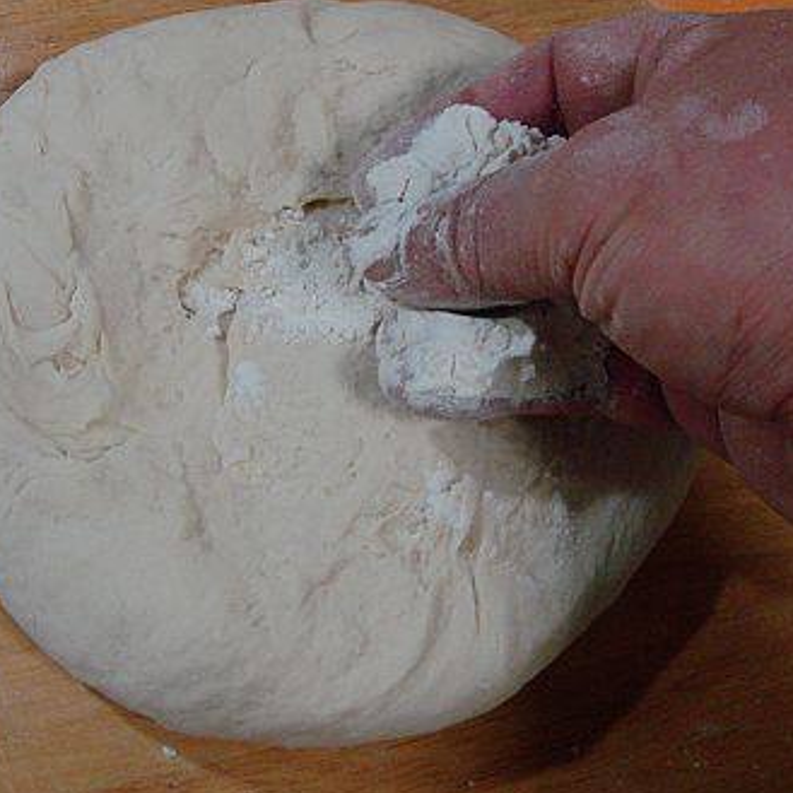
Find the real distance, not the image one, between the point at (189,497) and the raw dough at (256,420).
~3 cm
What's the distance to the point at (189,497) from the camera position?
~50 cm
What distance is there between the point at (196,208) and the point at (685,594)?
~22 cm
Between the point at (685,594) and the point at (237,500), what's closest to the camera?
the point at (237,500)
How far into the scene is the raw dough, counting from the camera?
~51 cm
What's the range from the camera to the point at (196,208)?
~53 cm
